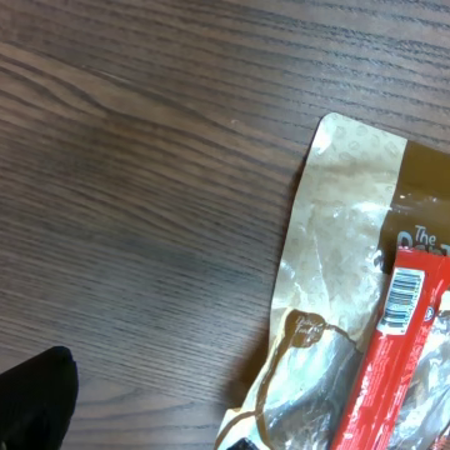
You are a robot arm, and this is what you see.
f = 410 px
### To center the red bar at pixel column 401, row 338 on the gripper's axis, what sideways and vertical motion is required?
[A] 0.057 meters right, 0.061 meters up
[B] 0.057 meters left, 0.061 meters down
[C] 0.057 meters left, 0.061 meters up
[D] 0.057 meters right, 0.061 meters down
D

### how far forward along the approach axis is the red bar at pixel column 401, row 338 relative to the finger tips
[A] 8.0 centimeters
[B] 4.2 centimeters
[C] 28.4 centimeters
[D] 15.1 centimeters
A

